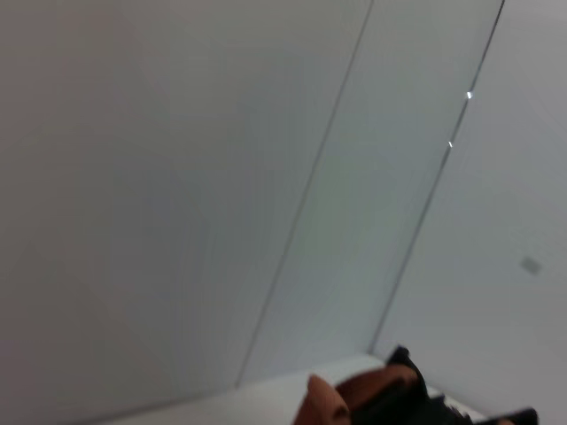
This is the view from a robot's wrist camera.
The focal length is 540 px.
[INFO] range to the spot at pixel (197, 14): 44 centimetres
[INFO] the spot at pixel (29, 364) z-depth: 44 centimetres
[INFO] closest between the spot at pixel (267, 189) and the spot at pixel (509, 313): the spot at pixel (267, 189)
[INFO] the spot at pixel (539, 362) camera range: 92 centimetres
[INFO] farther object (the spot at pixel (12, 358) | the spot at pixel (513, 93)): the spot at pixel (513, 93)
